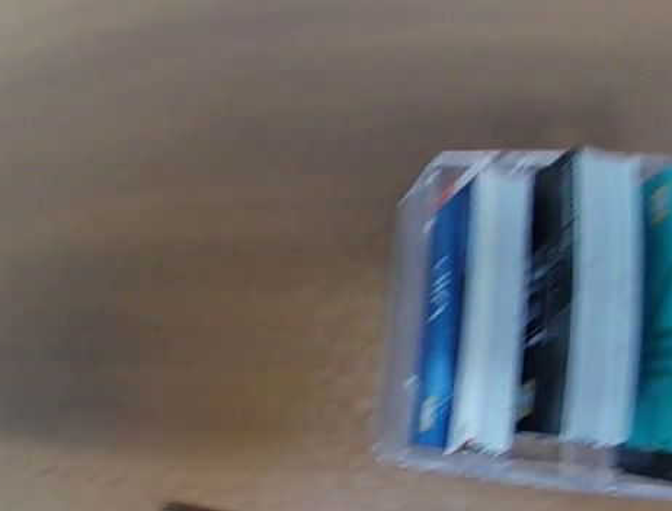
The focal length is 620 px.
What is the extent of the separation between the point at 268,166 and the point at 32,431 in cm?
18.0

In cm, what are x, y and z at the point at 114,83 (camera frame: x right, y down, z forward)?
(-12.2, -10.0, 32.1)

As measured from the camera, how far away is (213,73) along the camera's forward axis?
0.999ft

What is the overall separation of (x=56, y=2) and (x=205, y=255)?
0.233 m

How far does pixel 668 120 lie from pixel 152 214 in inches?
9.86

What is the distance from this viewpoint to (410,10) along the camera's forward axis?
28.5 cm

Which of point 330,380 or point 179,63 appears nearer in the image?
point 330,380

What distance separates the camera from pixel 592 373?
163 mm

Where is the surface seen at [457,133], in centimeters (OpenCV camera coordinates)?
(5.4, -5.4, 26.3)

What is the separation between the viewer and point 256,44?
30.2 cm

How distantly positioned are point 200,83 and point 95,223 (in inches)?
3.56

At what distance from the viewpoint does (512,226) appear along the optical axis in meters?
0.190

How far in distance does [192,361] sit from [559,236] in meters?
0.167

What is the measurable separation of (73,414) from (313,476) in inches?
4.96

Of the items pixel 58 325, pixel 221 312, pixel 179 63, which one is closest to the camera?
pixel 221 312

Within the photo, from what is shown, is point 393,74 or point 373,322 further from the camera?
point 393,74

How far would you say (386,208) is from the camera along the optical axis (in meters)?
0.262

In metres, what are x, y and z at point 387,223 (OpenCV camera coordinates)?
(0.022, -0.014, 0.260)

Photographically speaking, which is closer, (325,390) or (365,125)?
(325,390)

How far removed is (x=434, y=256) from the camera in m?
0.222

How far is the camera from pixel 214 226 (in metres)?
0.280

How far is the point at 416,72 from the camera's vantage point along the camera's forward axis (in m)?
0.275

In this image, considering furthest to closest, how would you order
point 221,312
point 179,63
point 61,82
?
1. point 61,82
2. point 179,63
3. point 221,312
